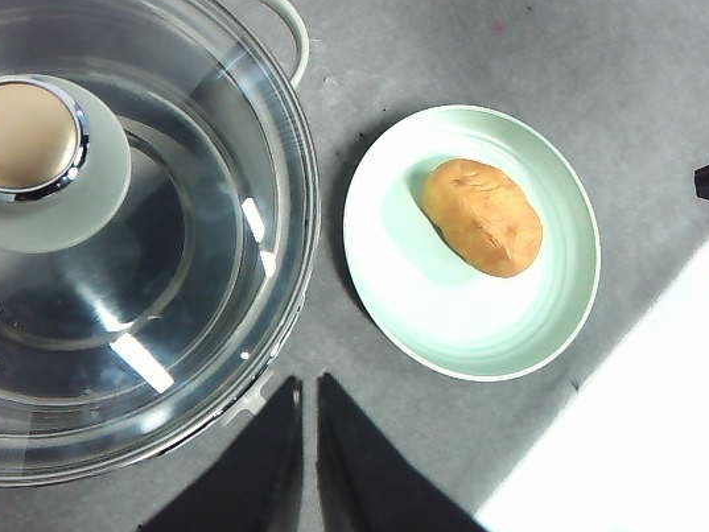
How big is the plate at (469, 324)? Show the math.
Physical size: about 20.4 cm
Edge pixels: (409, 117), (535, 369)
Size in pixels = sqrt((535 - 409)^2 + (369 - 117)^2) = 282 px
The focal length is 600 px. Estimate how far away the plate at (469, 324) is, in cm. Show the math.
Distance from the camera = focal length * physical size / size in pixels = 600 * 20.4 / 282 = 43.4 cm
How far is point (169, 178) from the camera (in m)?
0.38
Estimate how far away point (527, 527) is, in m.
0.43
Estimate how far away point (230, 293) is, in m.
0.35
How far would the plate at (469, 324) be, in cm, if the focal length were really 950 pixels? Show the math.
Distance from the camera = focal length * physical size / size in pixels = 950 * 20.4 / 282 = 68.7 cm
